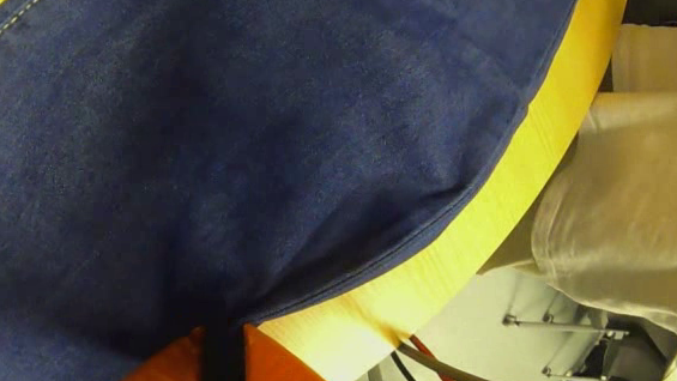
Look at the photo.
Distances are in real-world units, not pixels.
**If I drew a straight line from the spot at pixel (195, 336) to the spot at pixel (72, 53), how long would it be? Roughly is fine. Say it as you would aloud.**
twelve centimetres

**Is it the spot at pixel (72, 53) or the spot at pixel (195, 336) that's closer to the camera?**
the spot at pixel (72, 53)

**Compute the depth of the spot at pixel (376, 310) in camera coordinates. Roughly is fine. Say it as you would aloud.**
seventeen centimetres

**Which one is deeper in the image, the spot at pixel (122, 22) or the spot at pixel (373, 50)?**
the spot at pixel (373, 50)

